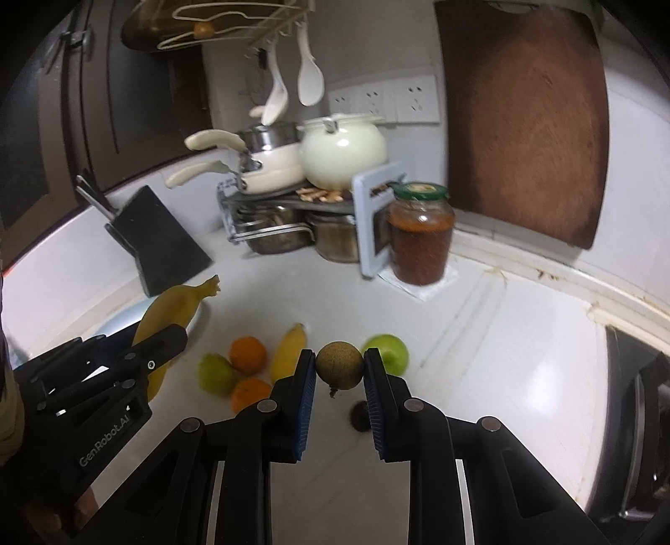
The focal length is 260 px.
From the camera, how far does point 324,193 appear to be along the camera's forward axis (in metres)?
0.414

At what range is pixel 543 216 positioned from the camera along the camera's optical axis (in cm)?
28.6

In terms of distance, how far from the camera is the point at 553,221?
0.277 meters

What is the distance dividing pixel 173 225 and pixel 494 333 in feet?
1.926

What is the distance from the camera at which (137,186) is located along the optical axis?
1.373 ft

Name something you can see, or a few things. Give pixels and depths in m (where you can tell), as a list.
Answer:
- pale plate [122,323]
- dark little fruit [360,415]: 0.210 m
- round rough-skinned fruit [339,365]: 0.108 m
- green apple [392,352]: 0.239 m
- banana [288,350]: 0.285 m
- white counter [482,356]: 0.262 m

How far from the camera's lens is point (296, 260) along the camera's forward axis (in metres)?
0.508

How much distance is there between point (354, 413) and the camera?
21.4 centimetres

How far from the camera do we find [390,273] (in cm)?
42.1

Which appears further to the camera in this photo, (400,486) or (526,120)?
(526,120)

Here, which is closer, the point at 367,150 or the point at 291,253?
the point at 367,150

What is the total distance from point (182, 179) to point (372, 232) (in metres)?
0.353

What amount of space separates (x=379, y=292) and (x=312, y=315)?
0.351 ft

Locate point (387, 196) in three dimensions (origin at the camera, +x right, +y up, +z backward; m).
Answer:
(0.075, 0.141, -0.375)

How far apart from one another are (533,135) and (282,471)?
0.502 m

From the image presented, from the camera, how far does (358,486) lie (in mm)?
171

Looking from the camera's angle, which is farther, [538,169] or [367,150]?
[367,150]

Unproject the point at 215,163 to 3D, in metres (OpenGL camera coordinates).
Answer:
(-0.236, 0.238, -0.413)
